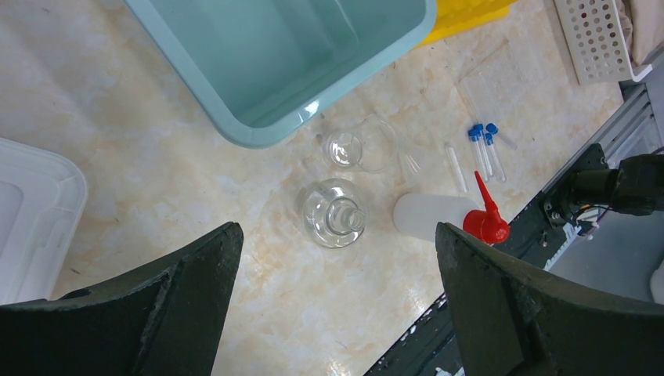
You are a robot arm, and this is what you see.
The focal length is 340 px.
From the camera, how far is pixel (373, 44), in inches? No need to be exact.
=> 13
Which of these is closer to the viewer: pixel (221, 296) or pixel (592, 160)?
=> pixel (221, 296)
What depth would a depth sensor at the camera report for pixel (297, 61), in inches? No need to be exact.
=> 15
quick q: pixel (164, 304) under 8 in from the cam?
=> yes
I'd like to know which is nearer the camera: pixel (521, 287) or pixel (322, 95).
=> pixel (521, 287)
